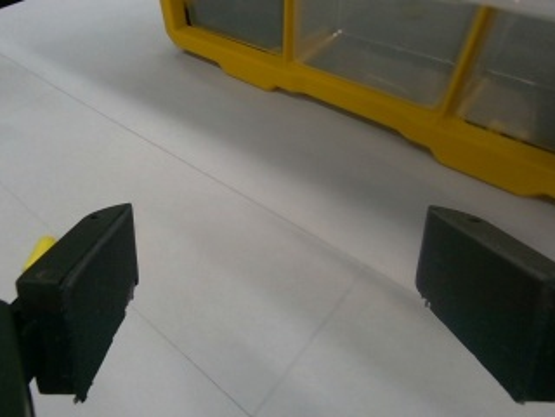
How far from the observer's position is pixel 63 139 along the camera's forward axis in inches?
10.63

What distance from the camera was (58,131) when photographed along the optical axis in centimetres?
27.8

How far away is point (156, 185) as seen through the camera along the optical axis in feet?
0.79

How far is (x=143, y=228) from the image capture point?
8.48 inches

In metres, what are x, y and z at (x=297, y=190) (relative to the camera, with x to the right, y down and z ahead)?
(0.012, -0.011, 0.237)

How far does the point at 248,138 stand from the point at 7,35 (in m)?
0.33

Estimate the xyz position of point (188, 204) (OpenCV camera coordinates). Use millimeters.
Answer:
(-55, -3, 228)

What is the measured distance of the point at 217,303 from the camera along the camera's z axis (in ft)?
0.61

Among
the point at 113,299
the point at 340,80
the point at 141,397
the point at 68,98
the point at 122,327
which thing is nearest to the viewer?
the point at 113,299

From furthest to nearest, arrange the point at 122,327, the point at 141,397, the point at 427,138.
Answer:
the point at 427,138 → the point at 122,327 → the point at 141,397

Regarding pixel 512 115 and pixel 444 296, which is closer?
pixel 444 296

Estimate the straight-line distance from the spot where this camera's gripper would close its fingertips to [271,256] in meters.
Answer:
0.09

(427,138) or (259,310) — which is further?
(427,138)

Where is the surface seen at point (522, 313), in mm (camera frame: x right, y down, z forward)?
(45, 19, 73)

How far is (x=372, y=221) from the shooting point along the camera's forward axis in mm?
221

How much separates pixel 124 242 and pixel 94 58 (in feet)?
1.12

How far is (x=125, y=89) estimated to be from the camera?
31.6cm

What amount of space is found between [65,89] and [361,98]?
9.98 inches

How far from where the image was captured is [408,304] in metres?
0.19

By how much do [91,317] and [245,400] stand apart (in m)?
0.11

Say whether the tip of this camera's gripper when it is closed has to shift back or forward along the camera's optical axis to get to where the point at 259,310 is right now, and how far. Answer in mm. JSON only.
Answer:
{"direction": "forward", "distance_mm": 70}

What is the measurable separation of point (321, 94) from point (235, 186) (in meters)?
0.10

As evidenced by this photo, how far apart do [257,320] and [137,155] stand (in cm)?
15.0

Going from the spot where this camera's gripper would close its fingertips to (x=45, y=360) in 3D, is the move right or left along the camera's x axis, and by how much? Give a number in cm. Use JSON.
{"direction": "left", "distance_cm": 3.9}

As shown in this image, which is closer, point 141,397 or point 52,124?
point 141,397

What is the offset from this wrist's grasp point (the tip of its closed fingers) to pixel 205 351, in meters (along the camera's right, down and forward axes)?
(-0.031, 0.059, 0.056)

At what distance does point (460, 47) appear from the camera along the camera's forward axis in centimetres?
21.6
